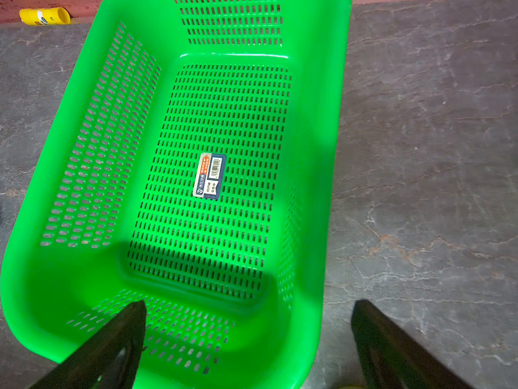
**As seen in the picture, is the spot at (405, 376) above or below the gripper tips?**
below

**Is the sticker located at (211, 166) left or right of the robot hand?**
left

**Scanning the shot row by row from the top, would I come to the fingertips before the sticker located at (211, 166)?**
no

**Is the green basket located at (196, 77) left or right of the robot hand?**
left

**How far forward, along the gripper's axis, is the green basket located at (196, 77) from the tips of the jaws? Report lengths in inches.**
11.3

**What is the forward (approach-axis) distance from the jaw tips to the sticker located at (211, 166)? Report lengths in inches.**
7.9

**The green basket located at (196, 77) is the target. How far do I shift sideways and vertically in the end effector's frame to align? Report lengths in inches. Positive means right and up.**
(-2.9, 3.3)

